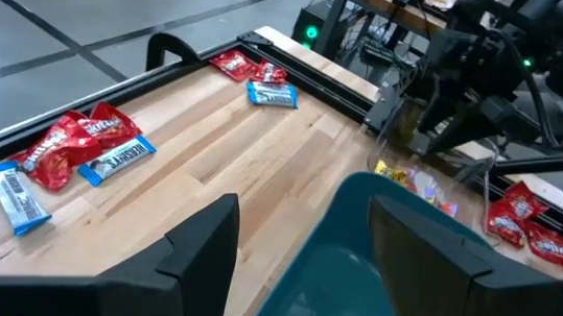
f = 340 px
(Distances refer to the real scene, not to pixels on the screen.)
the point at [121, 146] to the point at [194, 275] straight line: 16.4 inches
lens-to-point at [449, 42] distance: 14.1 inches
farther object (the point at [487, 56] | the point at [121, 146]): The point at [121, 146]
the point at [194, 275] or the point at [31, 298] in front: The point at [31, 298]
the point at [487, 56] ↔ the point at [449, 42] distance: 1.7 inches
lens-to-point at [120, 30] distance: 91.1 inches
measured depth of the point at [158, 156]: 17.8 inches
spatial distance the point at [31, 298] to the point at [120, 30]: 105.7 inches
